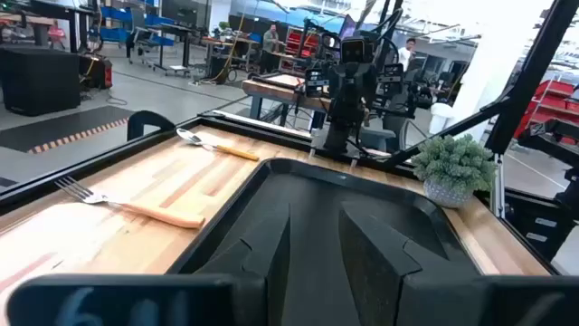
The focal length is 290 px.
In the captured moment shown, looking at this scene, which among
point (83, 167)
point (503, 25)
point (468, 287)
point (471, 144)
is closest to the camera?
point (468, 287)

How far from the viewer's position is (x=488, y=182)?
54.9 cm

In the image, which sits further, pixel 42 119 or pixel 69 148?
pixel 42 119

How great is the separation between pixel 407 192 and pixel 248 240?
22.88 inches

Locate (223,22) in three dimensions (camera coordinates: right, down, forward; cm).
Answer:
(-108.9, -230.3, 467.9)

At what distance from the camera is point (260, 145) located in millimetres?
740

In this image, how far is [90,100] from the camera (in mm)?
3462

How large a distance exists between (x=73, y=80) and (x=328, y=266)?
3.73 meters

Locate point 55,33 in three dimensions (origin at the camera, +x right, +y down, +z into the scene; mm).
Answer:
(-2907, -1632, 3568)

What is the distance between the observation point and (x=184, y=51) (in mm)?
4856

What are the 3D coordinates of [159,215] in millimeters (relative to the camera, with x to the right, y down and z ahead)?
(-173, 64, 381)

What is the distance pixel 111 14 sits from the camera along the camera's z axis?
462.5 centimetres

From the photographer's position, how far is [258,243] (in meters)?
0.07

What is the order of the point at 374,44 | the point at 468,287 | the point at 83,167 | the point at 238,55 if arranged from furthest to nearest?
the point at 238,55 > the point at 374,44 > the point at 83,167 > the point at 468,287

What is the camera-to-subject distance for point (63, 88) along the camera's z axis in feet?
9.74

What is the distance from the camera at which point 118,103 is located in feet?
11.69

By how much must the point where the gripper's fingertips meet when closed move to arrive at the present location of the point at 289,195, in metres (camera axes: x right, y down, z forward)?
(-0.015, 0.033, 0.414)

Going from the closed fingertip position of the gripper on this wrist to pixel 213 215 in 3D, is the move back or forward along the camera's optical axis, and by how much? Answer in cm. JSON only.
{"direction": "forward", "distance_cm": 27.5}

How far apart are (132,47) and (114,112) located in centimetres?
232.6

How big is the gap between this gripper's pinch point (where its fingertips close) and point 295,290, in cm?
23.9

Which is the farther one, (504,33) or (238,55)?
(238,55)

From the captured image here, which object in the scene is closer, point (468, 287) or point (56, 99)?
point (468, 287)

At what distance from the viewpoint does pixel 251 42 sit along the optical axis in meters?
4.55

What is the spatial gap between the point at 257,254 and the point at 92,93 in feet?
14.79

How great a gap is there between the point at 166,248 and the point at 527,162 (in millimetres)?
5213

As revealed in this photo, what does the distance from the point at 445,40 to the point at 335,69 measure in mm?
4334

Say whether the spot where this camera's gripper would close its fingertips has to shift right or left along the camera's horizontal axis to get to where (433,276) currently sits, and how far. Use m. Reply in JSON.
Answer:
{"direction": "right", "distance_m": 0.018}
